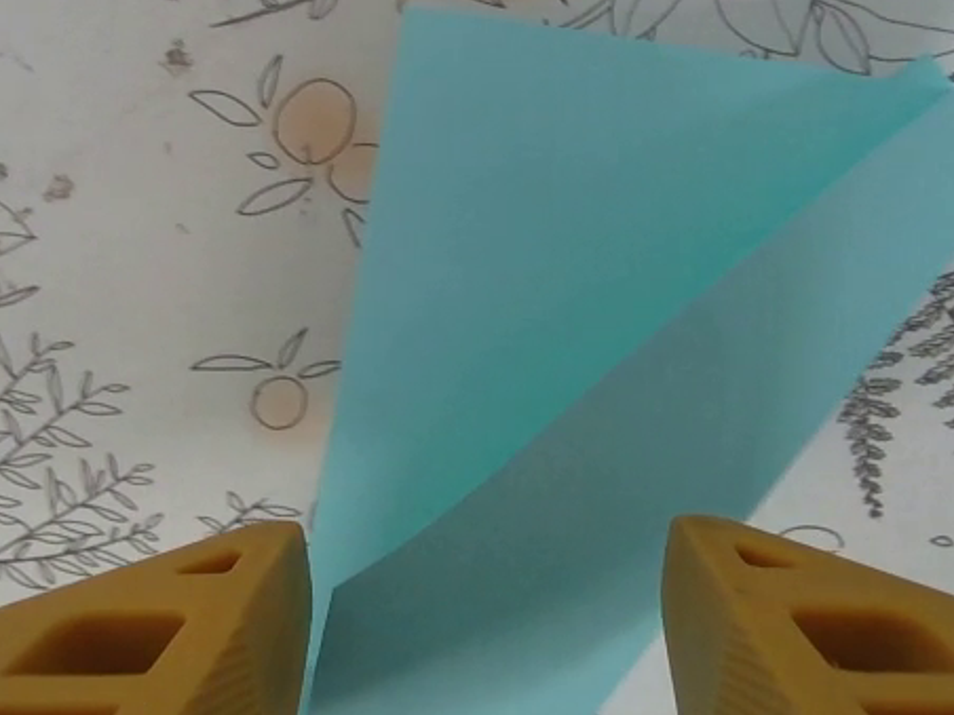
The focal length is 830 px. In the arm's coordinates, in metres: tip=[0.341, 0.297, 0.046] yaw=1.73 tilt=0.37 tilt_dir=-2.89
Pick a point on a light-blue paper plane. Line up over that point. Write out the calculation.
Light-blue paper plane: pixel (642, 254)
Where the gripper would land: (494, 478)
Offset right in the picture ≈ 0.021 m
Offset up in the picture ≈ 0.033 m
Picture right, in the arm's axes = (cos(yaw), sin(yaw)) = (cos(1.73), sin(1.73)) = (-0.159, 0.987)
Picture up, in the arm's axes = (-sin(yaw), cos(yaw)) = (-0.987, -0.159)
Move = offset right × picture right + offset up × picture up = 0.021 × (-0.159, 0.987) + 0.033 × (-0.987, -0.159) = (-0.036, 0.015) m
New position = tip + move = (0.341, 0.297) + (-0.036, 0.015) = (0.305, 0.312) m
Length of the move = √((-0.036)² + 0.015²) = 0.039 m
Already lined up (within 0.02 m)? 0.039 ≥ 0.02, so no
